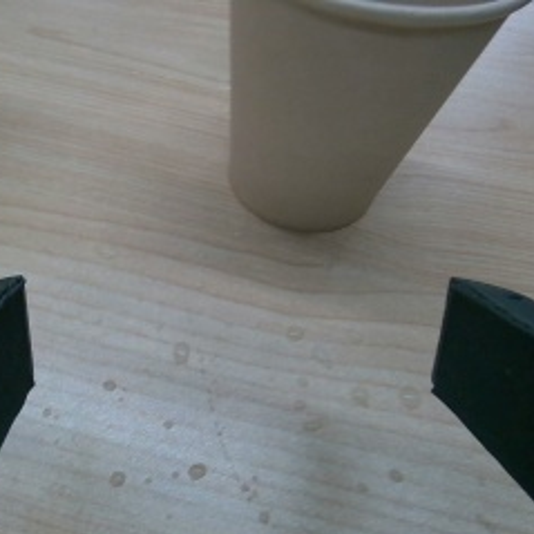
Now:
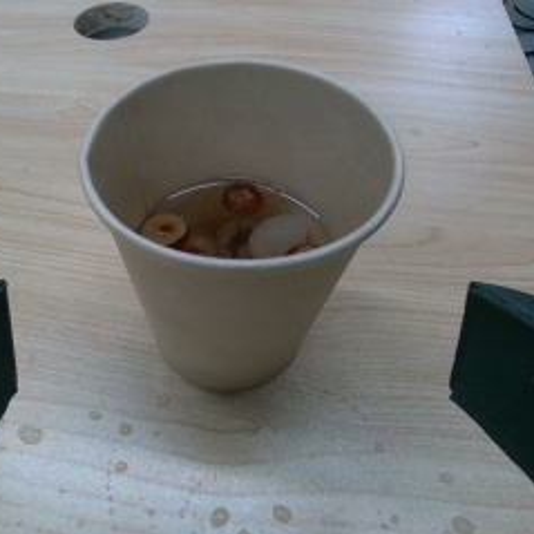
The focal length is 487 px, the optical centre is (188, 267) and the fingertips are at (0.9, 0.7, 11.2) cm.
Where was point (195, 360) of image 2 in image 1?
[279, 180]
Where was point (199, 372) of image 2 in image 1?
[279, 200]
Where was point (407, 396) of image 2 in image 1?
[475, 253]
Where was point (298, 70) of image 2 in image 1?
out of view
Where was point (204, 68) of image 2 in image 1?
out of view
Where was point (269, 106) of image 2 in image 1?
out of view
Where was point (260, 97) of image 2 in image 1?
out of view
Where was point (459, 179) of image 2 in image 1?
[529, 80]
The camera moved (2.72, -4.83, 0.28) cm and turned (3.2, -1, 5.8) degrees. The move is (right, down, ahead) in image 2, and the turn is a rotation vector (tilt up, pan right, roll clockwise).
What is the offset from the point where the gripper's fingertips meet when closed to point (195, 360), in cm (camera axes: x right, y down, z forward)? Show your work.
Same point in image 1: (279, 180)
Lens distortion: small
Corrected for the turn = (279, 180) rotated by (-3.2, 1, -5.8) degrees = (279, 198)
Shift in y = 198 - 360 = -162 px
Pixels from centre = 198 - 267 = -69 px
Depth = (focal length · move down - pixels from centre · move ahead) / shift = (487 · (-4.83) - (-69) · 0.28) / (-162) = (-2352.21 - (-19.32)) / (-162) = -2332.89 / (-162) = 14.4 cm
Right of the camera = (x - centre x) · depth / focal length = (195 - 188) · 14.4 / 487 = 0.2 cm
Down from the camera = (y - centre y) · depth / focal length = (360 - 267) · 14.4 / 487 = 2.7 cm
Offset = (right, down, depth) - fingertips = (0.2, 2.7, 14.4) - (0.9, 0.7, 11.2) = (-0.7, 2.0, 3.2) cm
Between the fingers? no
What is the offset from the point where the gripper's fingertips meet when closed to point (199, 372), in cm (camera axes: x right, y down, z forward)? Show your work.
Same point in image 1: (279, 200)
Lens distortion: small
Corrected for the turn = (279, 200) rotated by (-3.2, 1, -5.8) degrees = (281, 218)
Shift in y = 218 - 372 = -154 px
Pixels from centre = 218 - 267 = -49 px
Depth = (focal length · move down - pixels from centre · move ahead) / shift = (487 · (-4.83) - (-49) · 0.28) / (-154) = (-2352.21 - (-13.72)) / (-154) = -2338.49 / (-154) = 15.2 cm
Right of the camera = (x - centre x) · depth / focal length = (199 - 188) · 15.2 / 487 = 0.3 cm
Down from the camera = (y - centre y) · depth / focal length = (372 - 267) · 15.2 / 487 = 3.3 cm
Offset = (right, down, depth) - fingertips = (0.3, 3.3, 15.2) - (0.9, 0.7, 11.2) = (-0.6, 2.6, 4.0) cm
Between the fingers? no
